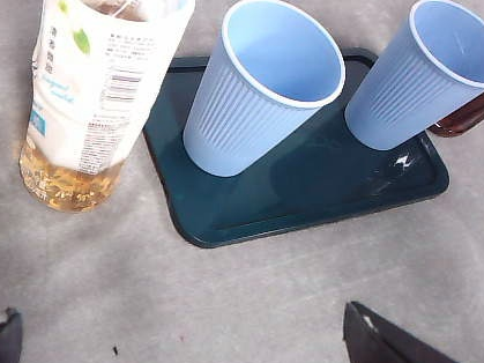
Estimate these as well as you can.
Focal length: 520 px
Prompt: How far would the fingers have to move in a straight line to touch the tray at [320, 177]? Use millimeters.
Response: 313 millimeters.

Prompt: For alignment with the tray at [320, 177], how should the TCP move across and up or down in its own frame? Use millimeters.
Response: Right 107 millimeters / down 61 millimeters.

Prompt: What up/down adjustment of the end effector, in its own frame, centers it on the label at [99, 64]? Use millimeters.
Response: Up 46 millimeters.

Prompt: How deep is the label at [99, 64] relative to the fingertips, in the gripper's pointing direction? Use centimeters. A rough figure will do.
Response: 12 centimeters.

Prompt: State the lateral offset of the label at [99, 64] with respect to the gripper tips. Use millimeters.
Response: Left 36 millimeters.

